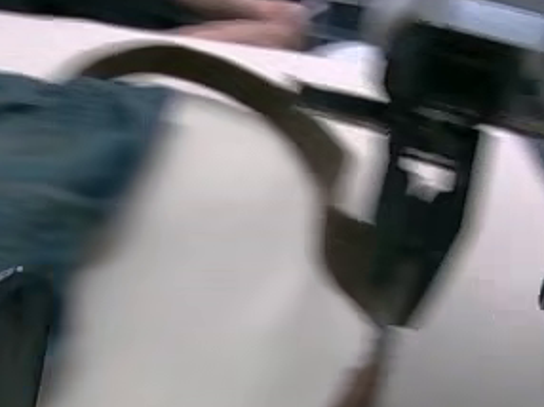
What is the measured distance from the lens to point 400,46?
0.826ft

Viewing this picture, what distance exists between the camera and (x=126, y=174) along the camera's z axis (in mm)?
455

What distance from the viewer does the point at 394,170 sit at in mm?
269

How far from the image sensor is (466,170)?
264 mm

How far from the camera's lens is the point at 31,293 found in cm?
8.9

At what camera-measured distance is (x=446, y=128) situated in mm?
260

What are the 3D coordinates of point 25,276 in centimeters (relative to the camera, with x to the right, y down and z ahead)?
(-2.9, 0.9, 8.7)

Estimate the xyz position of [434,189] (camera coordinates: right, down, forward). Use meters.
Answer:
(0.056, -0.004, 0.267)

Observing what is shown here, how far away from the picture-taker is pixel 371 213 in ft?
0.897

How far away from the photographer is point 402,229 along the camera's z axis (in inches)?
10.50

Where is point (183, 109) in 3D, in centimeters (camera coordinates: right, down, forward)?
(-7.1, -7.3, 59.8)

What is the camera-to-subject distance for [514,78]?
9.51 inches
